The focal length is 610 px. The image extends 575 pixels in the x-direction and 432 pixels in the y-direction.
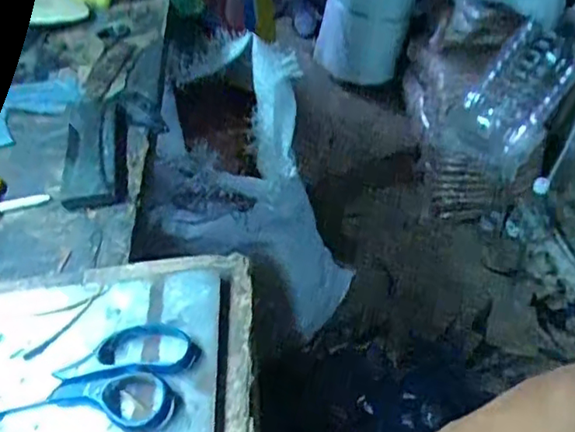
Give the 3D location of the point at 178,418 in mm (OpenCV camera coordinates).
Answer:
(-68, 126, 380)

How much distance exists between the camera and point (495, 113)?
4.887 ft

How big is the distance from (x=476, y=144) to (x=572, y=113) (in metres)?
0.326

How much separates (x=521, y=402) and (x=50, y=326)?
1.040ft

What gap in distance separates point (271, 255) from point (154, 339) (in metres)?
0.724

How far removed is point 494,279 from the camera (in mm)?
1522

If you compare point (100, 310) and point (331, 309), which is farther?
point (331, 309)

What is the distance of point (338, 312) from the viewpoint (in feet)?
4.648

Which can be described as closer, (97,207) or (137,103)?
(97,207)

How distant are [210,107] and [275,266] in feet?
1.156

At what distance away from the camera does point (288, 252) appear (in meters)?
1.142

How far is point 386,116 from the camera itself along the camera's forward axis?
201.7cm

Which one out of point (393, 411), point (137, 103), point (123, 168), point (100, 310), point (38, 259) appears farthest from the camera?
point (393, 411)

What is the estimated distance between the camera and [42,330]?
17.27 inches

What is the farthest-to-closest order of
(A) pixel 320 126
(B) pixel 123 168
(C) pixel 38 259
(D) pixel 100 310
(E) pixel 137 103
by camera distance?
(A) pixel 320 126 > (E) pixel 137 103 > (B) pixel 123 168 > (C) pixel 38 259 > (D) pixel 100 310

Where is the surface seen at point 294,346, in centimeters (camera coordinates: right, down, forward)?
(1.6, 28.5, 132.7)

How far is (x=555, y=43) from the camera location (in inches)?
56.10

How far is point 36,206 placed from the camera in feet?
1.888

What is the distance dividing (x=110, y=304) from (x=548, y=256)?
54.15 inches

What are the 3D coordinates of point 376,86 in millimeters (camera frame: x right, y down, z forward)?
(294, -427, 2012)

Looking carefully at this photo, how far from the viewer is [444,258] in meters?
1.554

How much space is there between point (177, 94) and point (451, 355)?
0.883 m

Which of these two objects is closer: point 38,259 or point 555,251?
point 38,259
